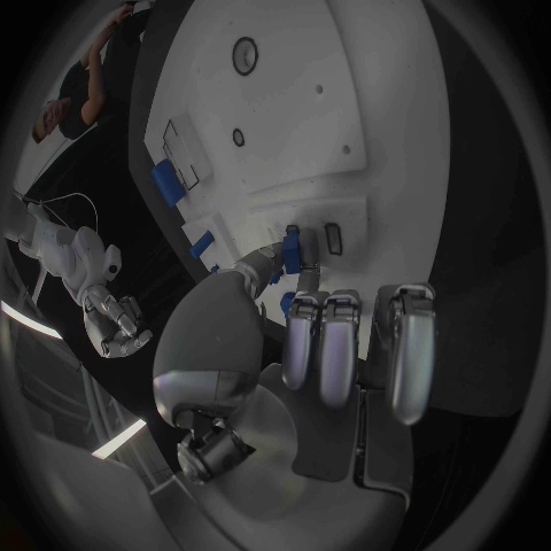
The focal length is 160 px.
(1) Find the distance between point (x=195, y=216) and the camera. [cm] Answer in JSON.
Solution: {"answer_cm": 24.3}
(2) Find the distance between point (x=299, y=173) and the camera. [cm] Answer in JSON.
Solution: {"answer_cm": 9.6}
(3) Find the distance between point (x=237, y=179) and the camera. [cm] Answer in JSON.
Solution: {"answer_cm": 14.1}
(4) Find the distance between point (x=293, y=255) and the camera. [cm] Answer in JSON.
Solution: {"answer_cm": 11.5}
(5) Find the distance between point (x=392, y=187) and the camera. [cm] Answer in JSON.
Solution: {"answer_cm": 7.3}
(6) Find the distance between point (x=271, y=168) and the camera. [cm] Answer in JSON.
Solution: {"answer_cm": 10.5}
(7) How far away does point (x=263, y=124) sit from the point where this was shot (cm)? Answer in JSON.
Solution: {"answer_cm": 8.5}
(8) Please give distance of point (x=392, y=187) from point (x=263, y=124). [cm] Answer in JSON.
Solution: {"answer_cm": 8.9}
